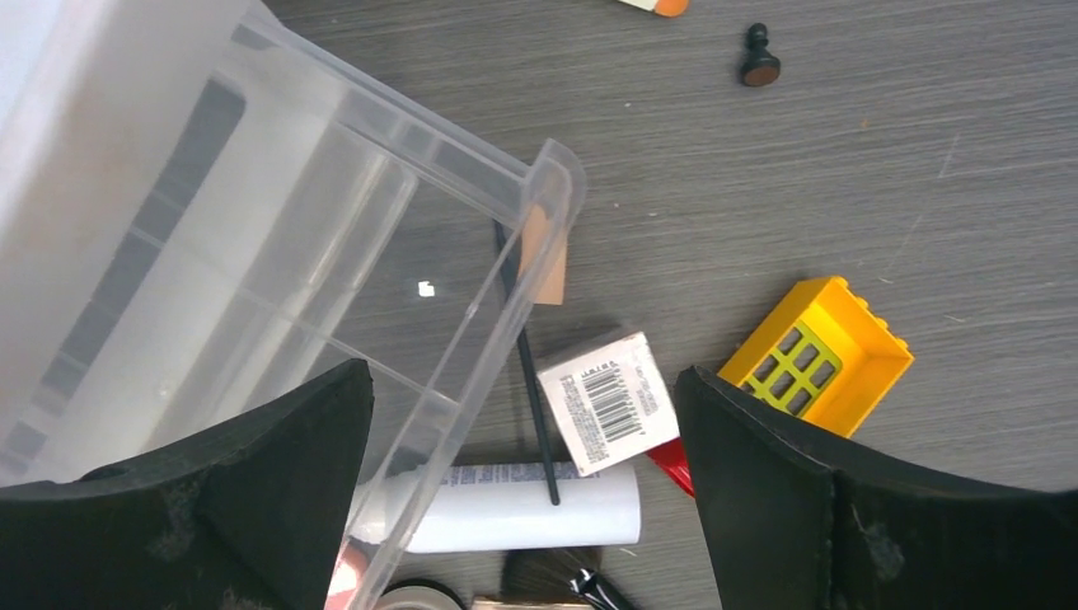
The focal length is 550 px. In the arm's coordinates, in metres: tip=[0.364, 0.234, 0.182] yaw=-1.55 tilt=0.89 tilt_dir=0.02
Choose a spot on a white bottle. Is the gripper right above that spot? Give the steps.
White bottle: at (492, 514)
Spot straight below the gripper: (525, 348)
Gap right in the picture ~ -0.017 m
Gap up in the picture ~ -0.083 m
Picture right, in the arm's axes = (cos(yaw), sin(yaw)) = (cos(-1.55), sin(-1.55)) = (0.021, -1.000)
Picture up, in the arm's axes = (-sin(yaw), cos(yaw)) = (1.000, 0.021)
Move = gap right * picture right + gap up * picture up = -0.017 * (0.021, -1.000) + (-0.083) * (1.000, 0.021) = (-0.083, 0.015) m
Goal = tip + move = (0.364, 0.234) + (-0.083, 0.015) = (0.281, 0.249) m
Distance to move = sqrt((-0.083)**2 + 0.015**2) = 0.084 m
Lined up (within 0.02 m)? 0.084 >= 0.02, so no
